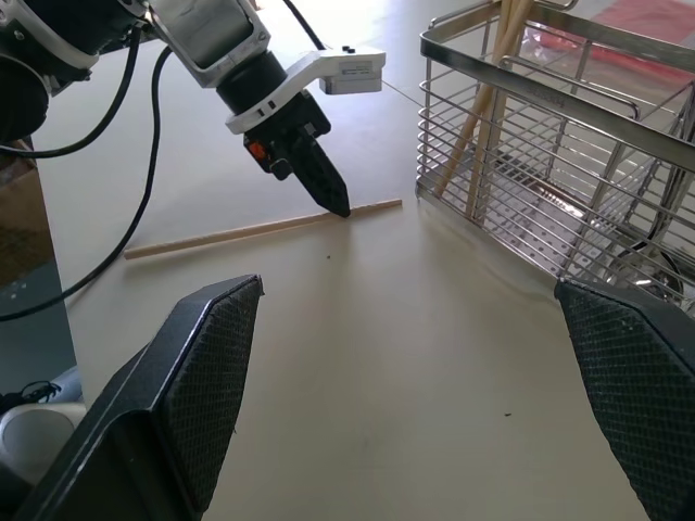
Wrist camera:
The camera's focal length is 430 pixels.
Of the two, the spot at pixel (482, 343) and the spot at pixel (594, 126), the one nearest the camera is the spot at pixel (594, 126).
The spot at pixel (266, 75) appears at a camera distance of 0.28 m.
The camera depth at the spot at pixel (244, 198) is 0.39 m.
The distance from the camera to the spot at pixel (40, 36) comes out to 0.25 m.
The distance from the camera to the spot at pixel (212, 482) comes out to 0.07 m.
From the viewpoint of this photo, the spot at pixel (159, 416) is 0.06 m away.
